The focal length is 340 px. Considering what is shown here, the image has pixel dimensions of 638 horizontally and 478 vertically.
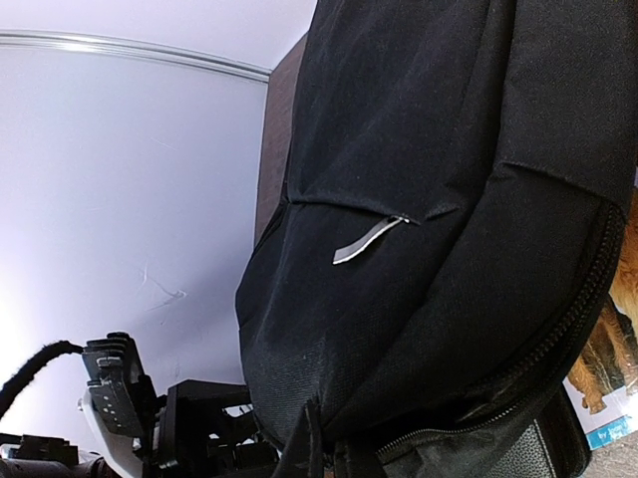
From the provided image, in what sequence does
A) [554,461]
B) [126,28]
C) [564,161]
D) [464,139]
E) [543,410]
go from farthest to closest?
[126,28]
[543,410]
[554,461]
[464,139]
[564,161]

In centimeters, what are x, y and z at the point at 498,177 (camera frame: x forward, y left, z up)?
(8.6, -4.9, 1.7)

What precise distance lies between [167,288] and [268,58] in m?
0.528

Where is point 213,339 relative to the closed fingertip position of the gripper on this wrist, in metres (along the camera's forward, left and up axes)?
(0.545, 0.224, -0.151)

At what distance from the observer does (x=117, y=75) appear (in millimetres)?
567

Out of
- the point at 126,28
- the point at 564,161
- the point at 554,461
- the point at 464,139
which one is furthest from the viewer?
the point at 126,28

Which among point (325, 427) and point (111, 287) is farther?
point (111, 287)

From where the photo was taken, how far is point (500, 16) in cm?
9.1

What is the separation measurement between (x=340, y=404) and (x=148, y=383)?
14.0cm

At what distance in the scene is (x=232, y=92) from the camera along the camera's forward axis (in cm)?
70.2

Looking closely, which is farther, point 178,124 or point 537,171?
point 178,124

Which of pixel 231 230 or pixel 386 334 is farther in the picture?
pixel 231 230

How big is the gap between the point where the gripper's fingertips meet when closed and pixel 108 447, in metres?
0.130

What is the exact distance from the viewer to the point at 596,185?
6.9cm

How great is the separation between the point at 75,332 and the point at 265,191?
46.5 cm

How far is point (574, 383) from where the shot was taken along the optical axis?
0.145 meters

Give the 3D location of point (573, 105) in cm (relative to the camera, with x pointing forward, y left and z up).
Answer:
(7.4, -7.2, 3.8)

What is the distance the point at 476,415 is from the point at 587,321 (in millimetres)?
43

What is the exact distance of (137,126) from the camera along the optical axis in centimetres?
58.9

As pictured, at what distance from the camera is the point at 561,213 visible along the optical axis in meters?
0.074

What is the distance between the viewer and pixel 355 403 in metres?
0.079

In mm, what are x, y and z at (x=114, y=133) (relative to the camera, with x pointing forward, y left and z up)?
(564, 419, 206)

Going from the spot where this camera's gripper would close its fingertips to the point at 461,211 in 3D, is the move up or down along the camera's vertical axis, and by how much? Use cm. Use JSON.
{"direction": "up", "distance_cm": 6.2}

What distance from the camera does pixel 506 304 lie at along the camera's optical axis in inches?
3.08

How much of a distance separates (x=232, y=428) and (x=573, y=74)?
26.8 centimetres

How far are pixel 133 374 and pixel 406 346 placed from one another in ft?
0.443

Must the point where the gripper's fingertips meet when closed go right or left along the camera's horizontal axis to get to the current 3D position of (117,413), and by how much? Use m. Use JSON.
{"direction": "left", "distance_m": 0.101}
